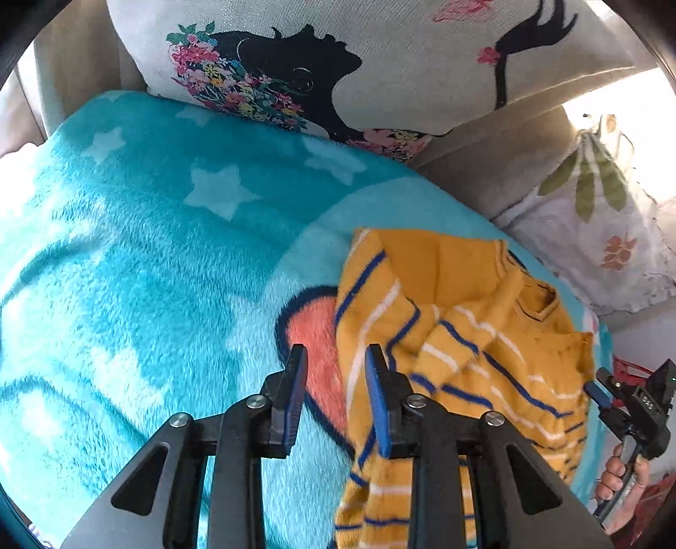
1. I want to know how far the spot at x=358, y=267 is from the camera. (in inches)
roughly 6.5 inches
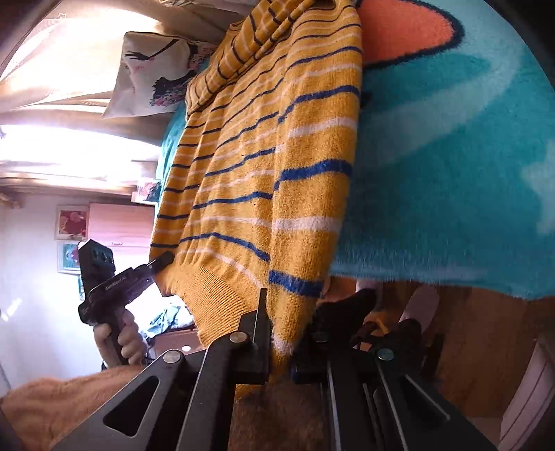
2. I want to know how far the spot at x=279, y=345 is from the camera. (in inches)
roughly 3.2 inches
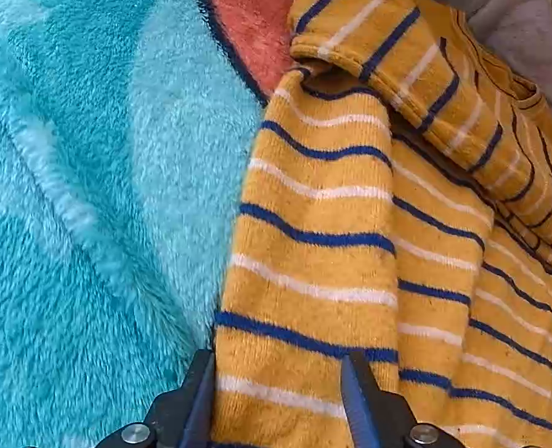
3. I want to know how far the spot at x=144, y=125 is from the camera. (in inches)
roughly 5.5 inches
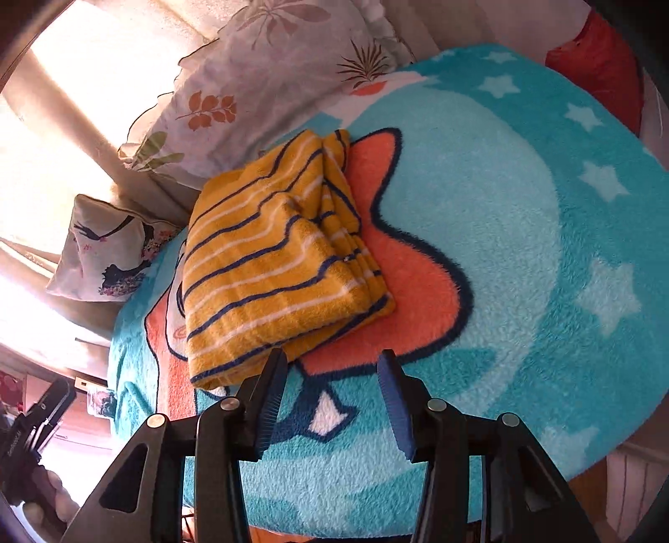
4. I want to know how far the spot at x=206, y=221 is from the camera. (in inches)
roughly 9.5 inches
